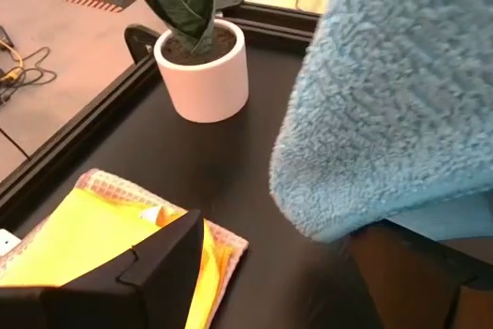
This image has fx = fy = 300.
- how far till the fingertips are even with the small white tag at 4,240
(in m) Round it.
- 0.14 metres
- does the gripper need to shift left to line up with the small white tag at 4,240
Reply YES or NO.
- YES
